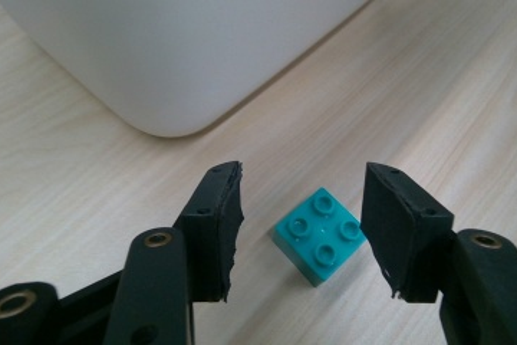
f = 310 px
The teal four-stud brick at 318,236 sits 5.5 inches from the camera.
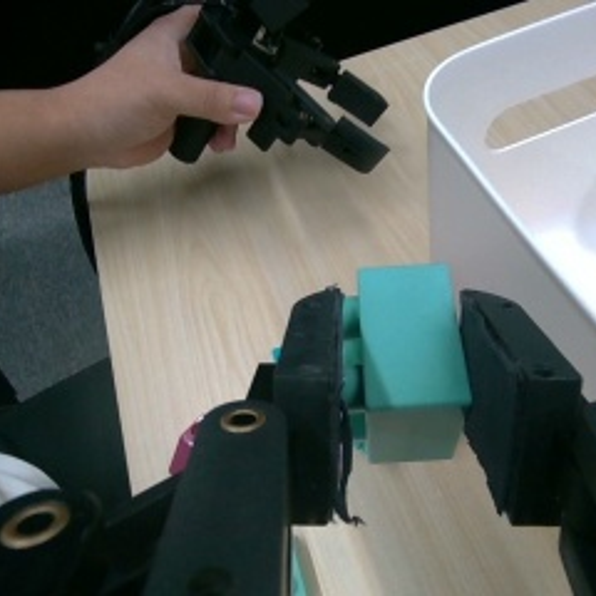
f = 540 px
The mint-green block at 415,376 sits 3.7 inches from the camera.
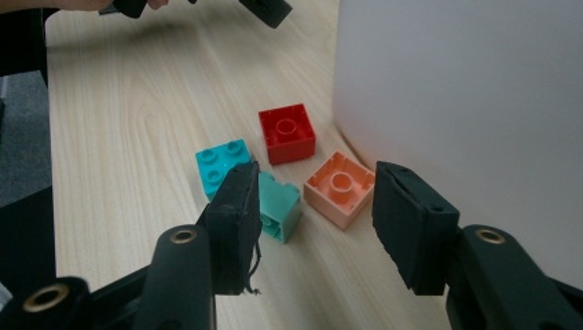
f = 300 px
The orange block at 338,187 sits 6.9 inches from the camera.
